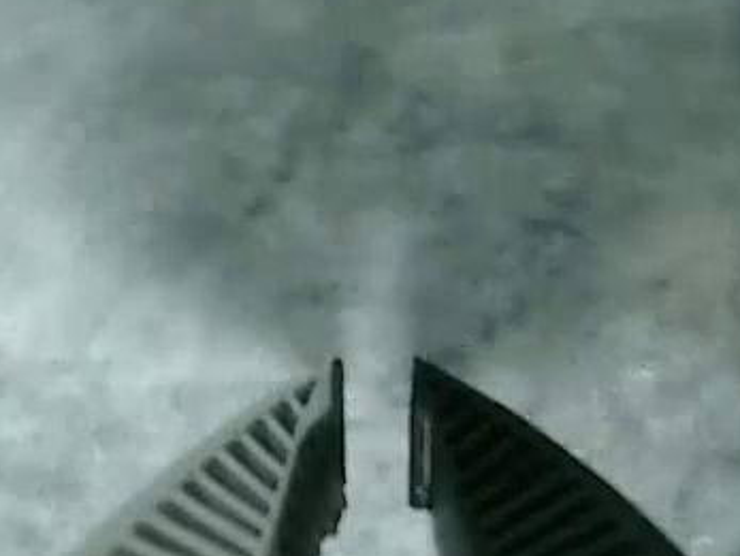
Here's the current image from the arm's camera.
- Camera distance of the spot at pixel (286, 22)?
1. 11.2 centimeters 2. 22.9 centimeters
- 1. 11.2 centimeters
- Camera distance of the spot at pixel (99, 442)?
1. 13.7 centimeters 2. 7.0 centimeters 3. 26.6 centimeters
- 1. 13.7 centimeters
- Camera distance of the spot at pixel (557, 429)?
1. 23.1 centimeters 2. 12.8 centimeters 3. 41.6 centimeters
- 2. 12.8 centimeters
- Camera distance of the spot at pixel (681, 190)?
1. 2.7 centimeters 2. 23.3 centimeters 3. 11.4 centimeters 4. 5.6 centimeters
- 3. 11.4 centimeters
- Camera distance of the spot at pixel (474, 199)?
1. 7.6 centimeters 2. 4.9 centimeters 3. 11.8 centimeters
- 3. 11.8 centimeters
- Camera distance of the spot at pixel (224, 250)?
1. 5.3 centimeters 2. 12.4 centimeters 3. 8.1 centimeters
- 2. 12.4 centimeters
